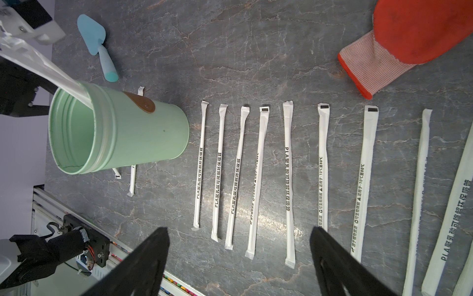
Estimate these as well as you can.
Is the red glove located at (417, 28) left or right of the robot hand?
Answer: right
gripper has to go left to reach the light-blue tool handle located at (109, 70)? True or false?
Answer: true
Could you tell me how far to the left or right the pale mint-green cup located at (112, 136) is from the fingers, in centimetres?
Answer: left: 14.9 centimetres
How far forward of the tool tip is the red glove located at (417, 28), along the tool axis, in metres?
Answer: 0.159 metres
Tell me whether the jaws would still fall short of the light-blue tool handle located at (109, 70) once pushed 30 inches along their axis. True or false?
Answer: false
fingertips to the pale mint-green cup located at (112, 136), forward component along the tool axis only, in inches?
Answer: 4.5 inches
